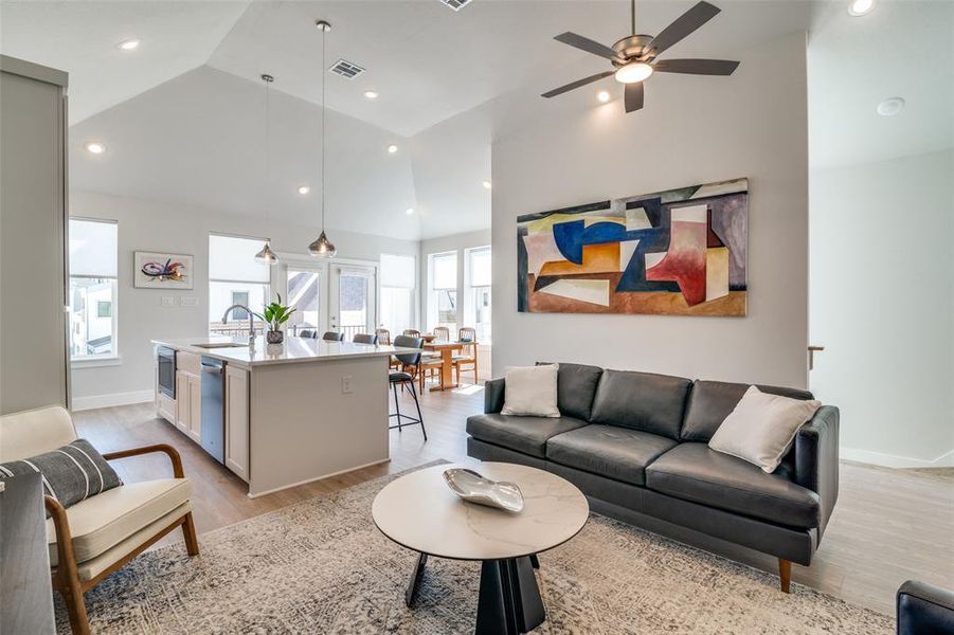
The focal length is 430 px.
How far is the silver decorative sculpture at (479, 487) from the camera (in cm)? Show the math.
Endpoints: (443, 476), (524, 504)
Physical span ~ 39.0 cm
Span in the image = sqrt((524 - 443)**2 + (504 - 476)**2) = 86 px
Depth = focal length * physical span / span in the image = 430 * 39.0 / 86 = 195.0 cm
